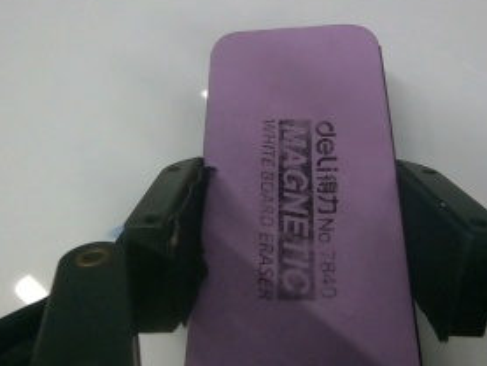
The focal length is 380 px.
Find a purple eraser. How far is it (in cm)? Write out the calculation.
Location: (302, 316)
Edges: (207, 203), (396, 203)
Span in pixels = 396 - 207 = 189 px
True span ≈ 4.1 cm
Distance = focal length · true span / span in pixels = 380 · 4.1 / 189 = 8.2 cm
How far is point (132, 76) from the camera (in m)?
0.152
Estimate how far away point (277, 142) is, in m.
0.089
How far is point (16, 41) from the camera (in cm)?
16.6
